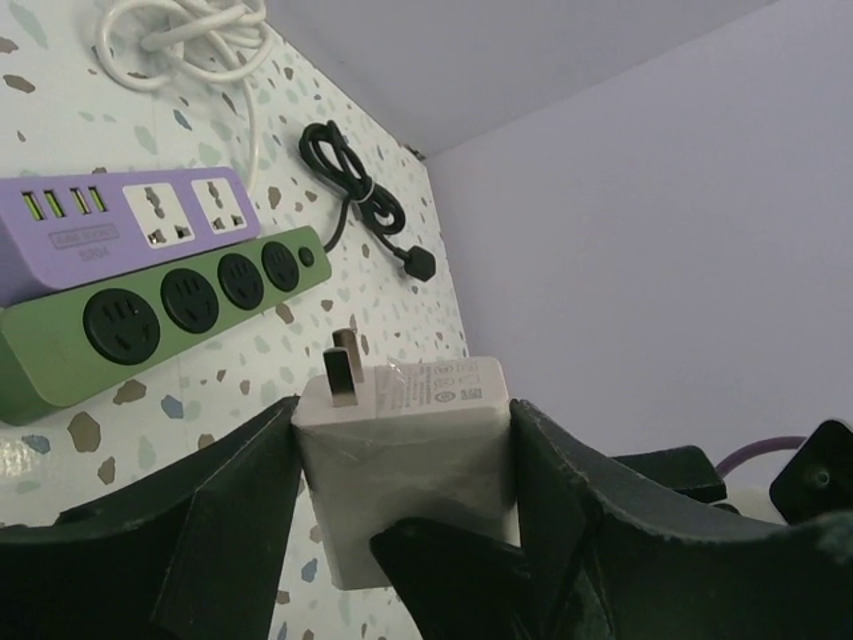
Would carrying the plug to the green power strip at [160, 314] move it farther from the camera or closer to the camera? Farther.
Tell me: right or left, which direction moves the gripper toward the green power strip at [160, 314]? Left.
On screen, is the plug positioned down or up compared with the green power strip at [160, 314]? Down.
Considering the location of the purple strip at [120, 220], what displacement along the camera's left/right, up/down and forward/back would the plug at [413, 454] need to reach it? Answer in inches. 5.9 inches to the left, 3.2 inches up and 4.9 inches forward.
